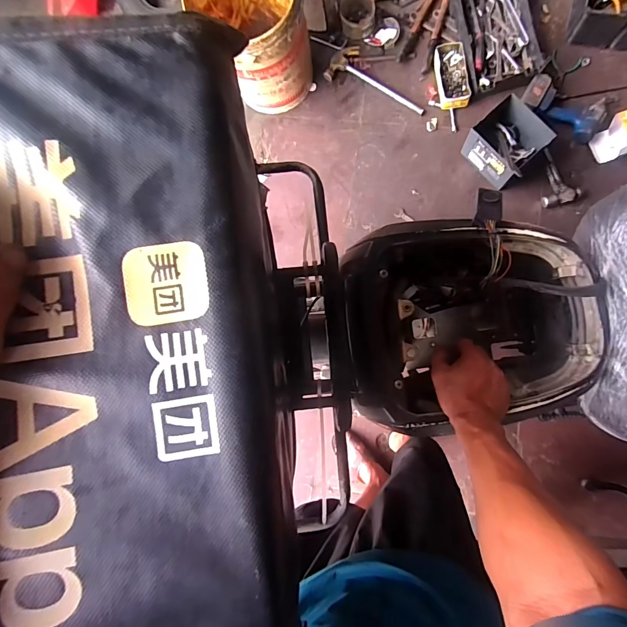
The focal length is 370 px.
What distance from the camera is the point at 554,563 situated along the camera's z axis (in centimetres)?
25.0

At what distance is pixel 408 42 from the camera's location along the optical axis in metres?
1.172

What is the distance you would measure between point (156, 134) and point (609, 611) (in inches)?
15.59

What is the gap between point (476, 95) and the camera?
3.636 feet

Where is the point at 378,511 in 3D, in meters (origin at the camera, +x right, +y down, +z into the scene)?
(0.102, 0.297, 0.571)

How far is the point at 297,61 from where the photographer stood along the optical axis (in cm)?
110.6

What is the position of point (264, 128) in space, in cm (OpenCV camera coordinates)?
(-16.2, -65.1, 128.7)

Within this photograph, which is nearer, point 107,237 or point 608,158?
point 107,237

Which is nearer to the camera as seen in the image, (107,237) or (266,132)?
(107,237)

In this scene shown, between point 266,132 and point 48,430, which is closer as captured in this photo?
point 48,430

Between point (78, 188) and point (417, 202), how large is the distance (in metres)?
1.101

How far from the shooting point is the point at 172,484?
9.31 inches

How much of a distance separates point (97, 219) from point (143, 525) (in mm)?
184

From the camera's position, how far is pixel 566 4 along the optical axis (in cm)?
108.7

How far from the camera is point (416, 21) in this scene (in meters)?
1.181

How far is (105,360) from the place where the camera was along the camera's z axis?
23.6 centimetres

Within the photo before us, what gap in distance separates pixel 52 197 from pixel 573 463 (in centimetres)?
133.0

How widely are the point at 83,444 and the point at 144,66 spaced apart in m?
0.236

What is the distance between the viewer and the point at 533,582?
0.830ft

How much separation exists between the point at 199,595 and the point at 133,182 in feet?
0.821

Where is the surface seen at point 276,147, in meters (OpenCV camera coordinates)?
(-0.122, -0.581, 1.277)
